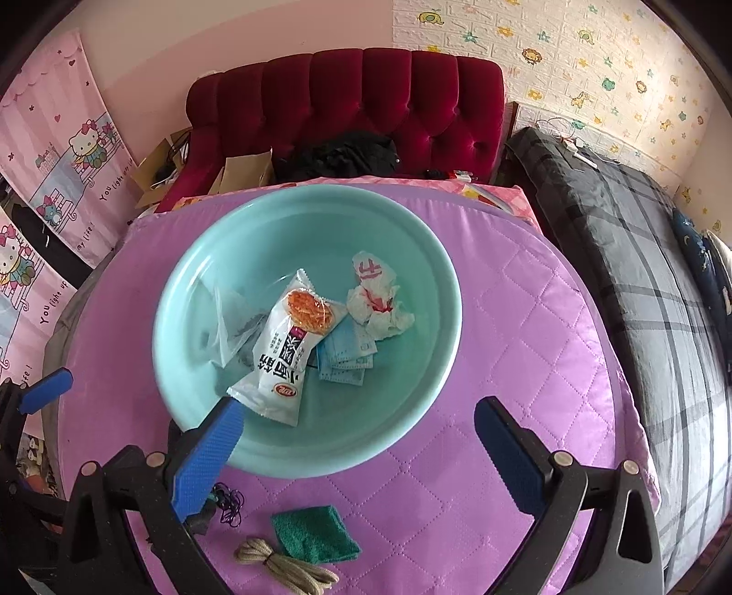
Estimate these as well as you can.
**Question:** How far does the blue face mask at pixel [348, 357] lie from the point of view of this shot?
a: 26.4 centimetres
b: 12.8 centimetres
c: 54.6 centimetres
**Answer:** a

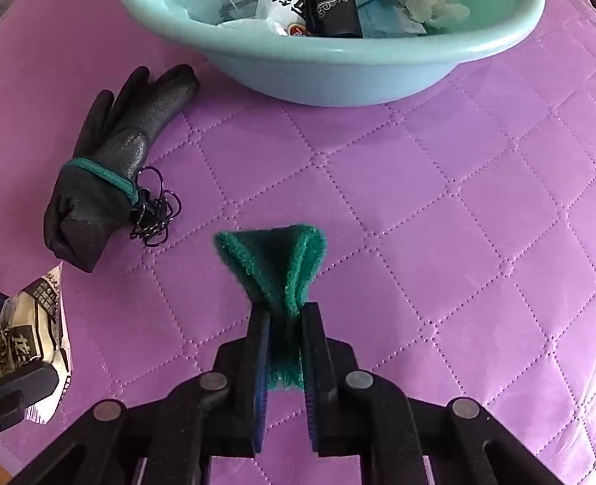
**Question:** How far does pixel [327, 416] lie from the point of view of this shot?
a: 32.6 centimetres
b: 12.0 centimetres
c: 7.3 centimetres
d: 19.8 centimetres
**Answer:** c

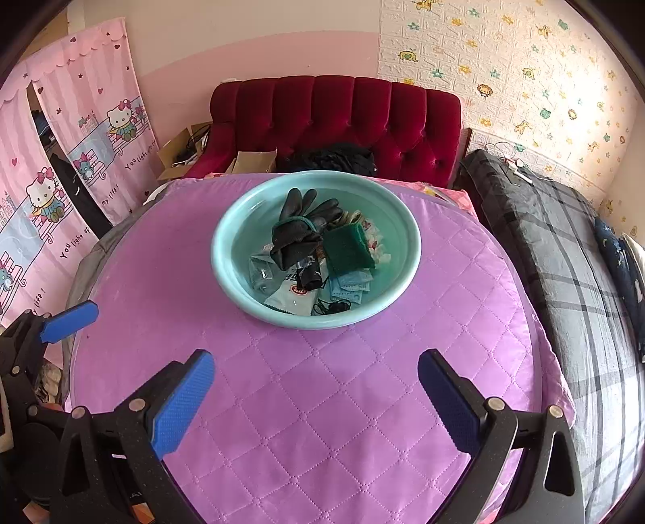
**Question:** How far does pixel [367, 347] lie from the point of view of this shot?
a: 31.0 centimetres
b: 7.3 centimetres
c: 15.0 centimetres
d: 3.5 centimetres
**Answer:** a

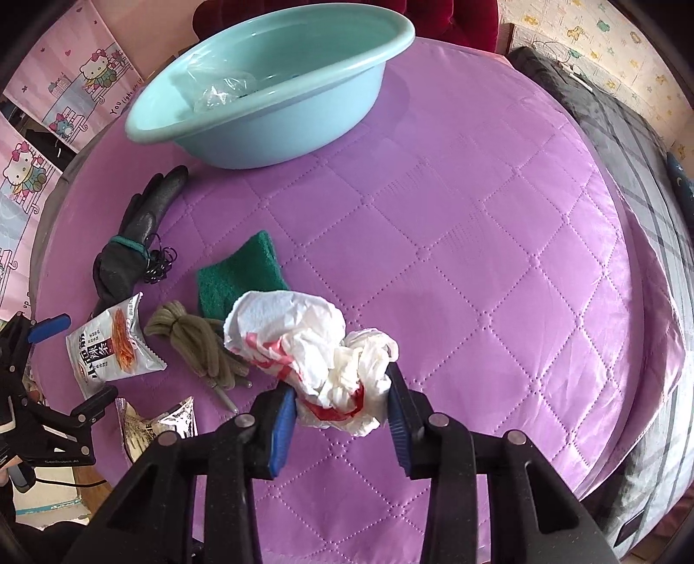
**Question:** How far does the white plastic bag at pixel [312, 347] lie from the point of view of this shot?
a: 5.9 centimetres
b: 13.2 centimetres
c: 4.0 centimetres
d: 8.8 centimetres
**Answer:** d

